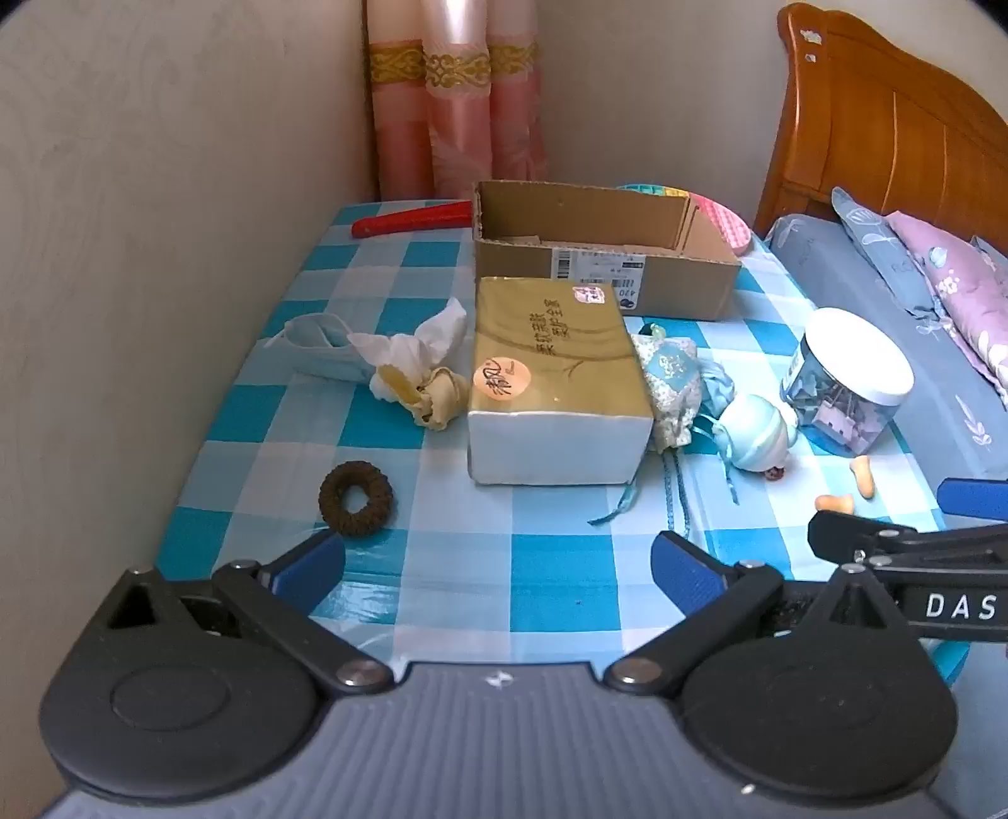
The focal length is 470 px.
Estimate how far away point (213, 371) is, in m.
0.295
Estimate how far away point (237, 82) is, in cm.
24.7
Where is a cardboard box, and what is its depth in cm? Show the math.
Location: (558, 399)
Edges: (473, 380), (645, 385)
Size in the image = √((645 − 473)² + (385 − 380)²) = 172 px
True size ≈ 9.0 cm
Depth = focal length × true size / size in the image = 470 × 9.0 / 172 = 24.6 cm
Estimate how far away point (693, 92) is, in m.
0.899
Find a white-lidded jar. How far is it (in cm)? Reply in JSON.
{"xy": [848, 379], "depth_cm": 24.5}
